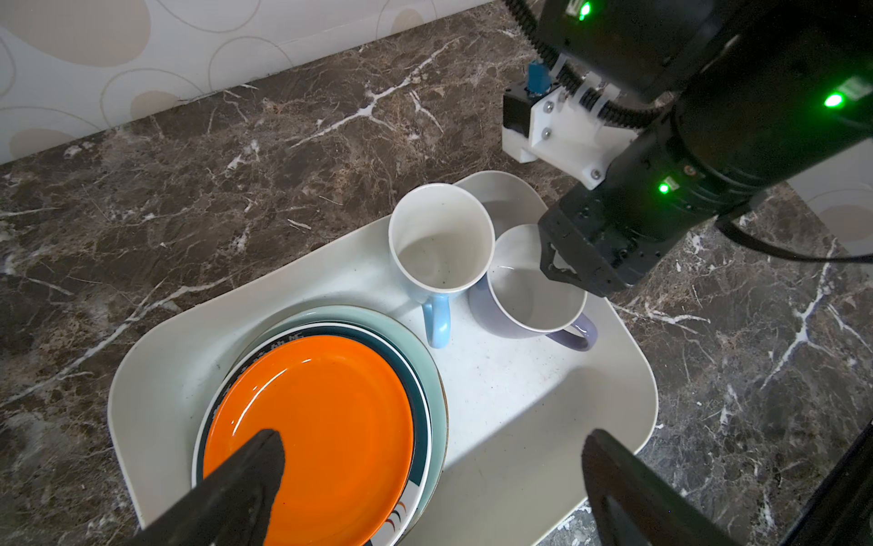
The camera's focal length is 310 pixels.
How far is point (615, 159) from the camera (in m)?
0.181
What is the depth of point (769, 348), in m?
0.368
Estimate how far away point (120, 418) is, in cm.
20.2
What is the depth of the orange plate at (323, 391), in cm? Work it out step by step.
True span ≈ 14.9 cm
Opposite edges: (250, 367), (384, 519)
Span in the image = √((384 − 250)² + (519 − 367)²) = 203 px
Distance = focal length × true span ÷ span in the image = 310 × 14.9 ÷ 203 = 22.8 cm
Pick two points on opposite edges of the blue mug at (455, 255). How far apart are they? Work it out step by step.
True span ≈ 7.8 cm
Opposite edges: (401, 279), (494, 239)
Span in the image = √((494 − 401)² + (279 − 239)²) = 101 px
